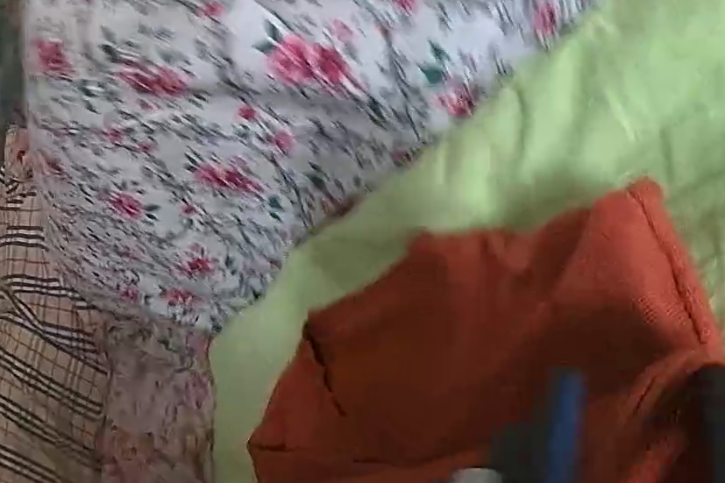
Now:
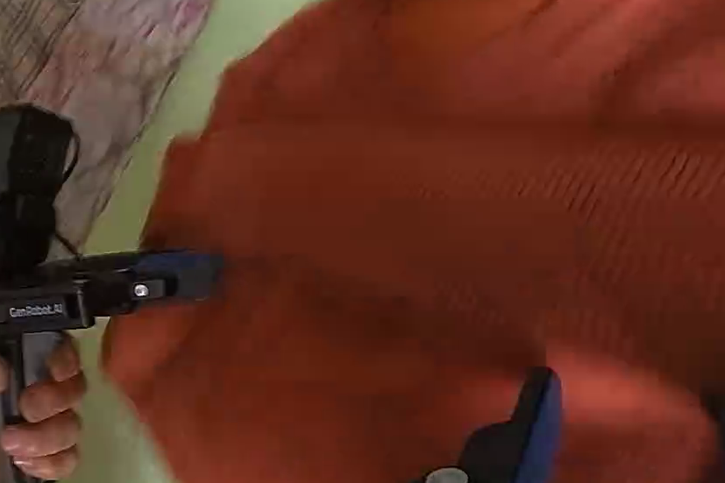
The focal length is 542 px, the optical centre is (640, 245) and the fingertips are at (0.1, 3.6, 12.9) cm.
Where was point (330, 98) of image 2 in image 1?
[326, 444]
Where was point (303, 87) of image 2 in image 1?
[308, 436]
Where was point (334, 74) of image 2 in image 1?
[321, 423]
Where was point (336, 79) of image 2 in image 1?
[324, 427]
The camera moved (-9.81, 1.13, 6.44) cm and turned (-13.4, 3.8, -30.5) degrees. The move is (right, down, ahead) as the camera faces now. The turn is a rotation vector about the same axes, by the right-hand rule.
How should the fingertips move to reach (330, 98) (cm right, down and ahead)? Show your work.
In image 1: (326, 444)
Lens distortion: too large to triangulate
Depth ≈ 22.5 cm
Right of the camera ≈ -15.1 cm
Down from the camera ≈ -7.1 cm
Offset = (right, down, depth) − fingertips = (-15.1, -7.1, 22.5) − (0.1, 3.6, 12.9) = (-15.2, -10.7, 9.6) cm
Between the fingers? no
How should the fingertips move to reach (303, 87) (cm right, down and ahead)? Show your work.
In image 1: (308, 436)
Lens distortion: too large to triangulate
Depth ≈ 23.9 cm
Right of the camera ≈ -17.9 cm
Down from the camera ≈ -8.4 cm
Offset = (right, down, depth) − fingertips = (-17.9, -8.4, 23.9) − (0.1, 3.6, 12.9) = (-18.0, -12.0, 11.0) cm
Between the fingers? no
